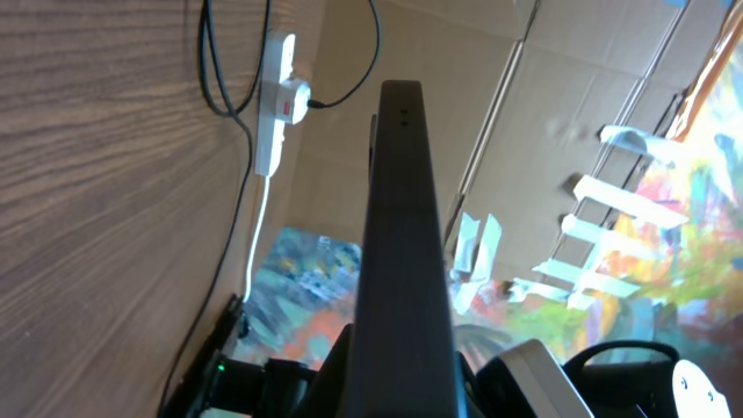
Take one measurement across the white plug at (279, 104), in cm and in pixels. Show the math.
True span ≈ 6.2 cm
Opposite edges: (260, 103), (307, 107)
Span in the image = √((307 - 260)² + (107 - 103)²) = 47 px
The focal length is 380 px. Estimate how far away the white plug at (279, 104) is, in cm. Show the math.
Distance = focal length · true span / span in the image = 380 · 6.2 / 47 = 50.1 cm
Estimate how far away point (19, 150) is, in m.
0.164
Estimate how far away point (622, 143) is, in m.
0.953
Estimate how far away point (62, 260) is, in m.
0.208
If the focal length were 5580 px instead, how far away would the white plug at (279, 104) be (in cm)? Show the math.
Distance = focal length · true span / span in the image = 5580 · 6.2 / 47 = 736.1 cm
